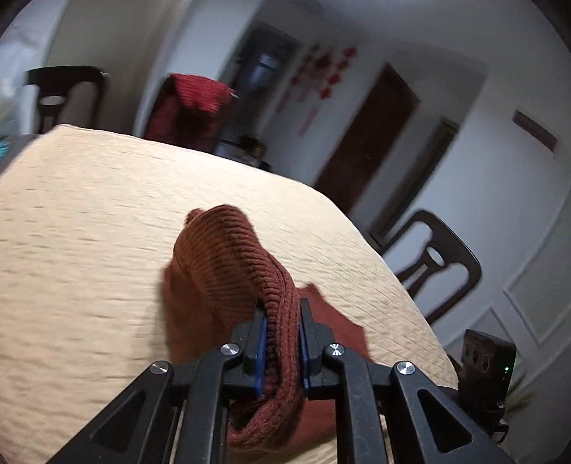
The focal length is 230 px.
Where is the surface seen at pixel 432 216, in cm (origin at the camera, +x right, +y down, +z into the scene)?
(55.8, -6.6, 75.8)

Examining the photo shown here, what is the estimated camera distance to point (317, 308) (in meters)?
0.307

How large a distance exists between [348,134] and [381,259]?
2.131m

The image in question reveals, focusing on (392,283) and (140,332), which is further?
(392,283)

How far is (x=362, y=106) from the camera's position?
2.111 m

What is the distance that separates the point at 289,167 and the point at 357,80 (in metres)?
1.357

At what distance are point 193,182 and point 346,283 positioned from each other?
0.360 m

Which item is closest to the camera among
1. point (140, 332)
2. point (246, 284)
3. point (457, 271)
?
point (246, 284)

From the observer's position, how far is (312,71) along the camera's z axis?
2.567 m

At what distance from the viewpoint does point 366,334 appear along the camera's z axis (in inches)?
12.75

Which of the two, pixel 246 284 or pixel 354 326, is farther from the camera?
pixel 354 326

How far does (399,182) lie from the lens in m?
2.705

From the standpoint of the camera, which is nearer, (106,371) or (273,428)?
(273,428)

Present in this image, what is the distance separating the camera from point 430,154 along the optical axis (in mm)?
2360

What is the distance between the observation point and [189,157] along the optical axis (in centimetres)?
52.7

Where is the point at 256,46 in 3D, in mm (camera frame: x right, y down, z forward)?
(-406, -2683, 2542)

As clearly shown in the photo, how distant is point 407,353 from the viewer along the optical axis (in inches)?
12.92

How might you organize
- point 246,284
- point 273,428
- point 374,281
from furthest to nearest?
point 374,281, point 246,284, point 273,428

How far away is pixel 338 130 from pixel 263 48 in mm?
1852

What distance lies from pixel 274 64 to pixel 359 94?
1674 millimetres

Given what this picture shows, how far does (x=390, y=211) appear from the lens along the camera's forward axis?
2.840 m

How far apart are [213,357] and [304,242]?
392mm

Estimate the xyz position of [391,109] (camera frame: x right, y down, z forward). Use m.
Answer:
(1.286, -1.501, 2.345)
